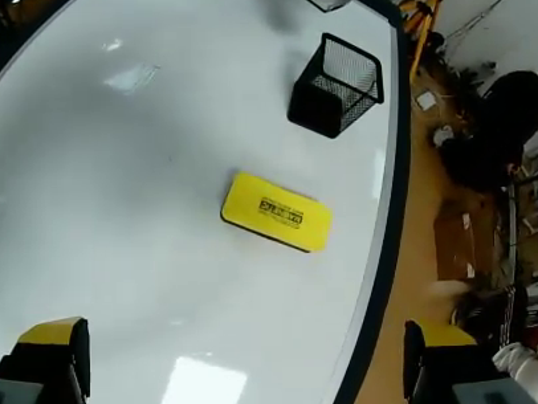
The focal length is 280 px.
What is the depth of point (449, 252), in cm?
120.6
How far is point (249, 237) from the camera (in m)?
0.28
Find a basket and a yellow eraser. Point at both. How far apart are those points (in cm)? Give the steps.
Basket: at (338, 88), depth ≈ 26.1 cm
Yellow eraser: at (259, 207), depth ≈ 26.9 cm
Gap across the image ≈ 14.8 cm
Depth gap = 26.9 - 26.1 = 0.8 cm
Distance = √(gap across the image² + depth gap²) = √(14.8² + 0.8²) = 14.8 cm
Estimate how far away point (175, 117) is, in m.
0.30
